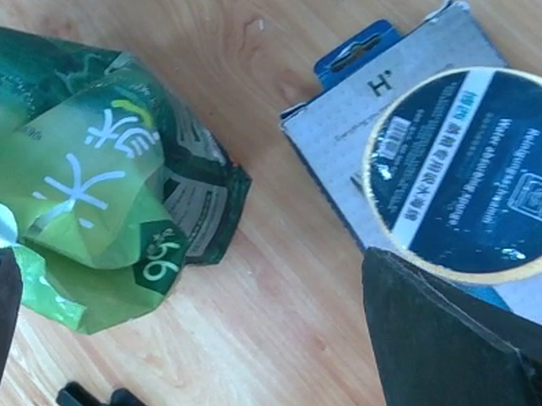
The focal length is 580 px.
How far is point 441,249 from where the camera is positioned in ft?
0.952

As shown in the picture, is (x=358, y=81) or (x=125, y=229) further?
(x=358, y=81)

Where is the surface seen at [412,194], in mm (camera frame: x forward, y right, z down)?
(291, 67, -4)

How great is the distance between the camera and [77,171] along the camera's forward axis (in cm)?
21.2

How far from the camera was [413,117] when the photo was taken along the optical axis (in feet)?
0.948

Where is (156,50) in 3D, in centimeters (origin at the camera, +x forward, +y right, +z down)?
(38.5, -7.8, -10.3)

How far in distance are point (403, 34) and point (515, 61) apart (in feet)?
0.207

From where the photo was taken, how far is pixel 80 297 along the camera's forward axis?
19.7 centimetres

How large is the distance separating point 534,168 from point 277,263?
16.4 cm

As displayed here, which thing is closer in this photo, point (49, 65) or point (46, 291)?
point (46, 291)

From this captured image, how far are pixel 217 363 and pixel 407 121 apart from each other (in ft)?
0.689

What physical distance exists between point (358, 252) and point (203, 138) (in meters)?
0.121

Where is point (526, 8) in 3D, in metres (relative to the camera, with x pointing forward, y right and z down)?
(0.343, 0.141, -0.109)

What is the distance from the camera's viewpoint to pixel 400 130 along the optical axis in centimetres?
29.1

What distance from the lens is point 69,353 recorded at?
418 millimetres

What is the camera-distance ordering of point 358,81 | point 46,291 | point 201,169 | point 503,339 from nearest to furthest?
point 503,339 → point 46,291 → point 201,169 → point 358,81

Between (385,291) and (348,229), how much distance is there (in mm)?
218

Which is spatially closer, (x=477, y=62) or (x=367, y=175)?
(x=367, y=175)

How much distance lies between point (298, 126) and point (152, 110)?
106 mm

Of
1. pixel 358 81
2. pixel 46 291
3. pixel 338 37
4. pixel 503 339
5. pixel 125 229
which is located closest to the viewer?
pixel 503 339

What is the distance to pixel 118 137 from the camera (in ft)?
0.770

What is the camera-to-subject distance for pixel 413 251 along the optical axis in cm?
29.2

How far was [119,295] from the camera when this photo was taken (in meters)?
0.211
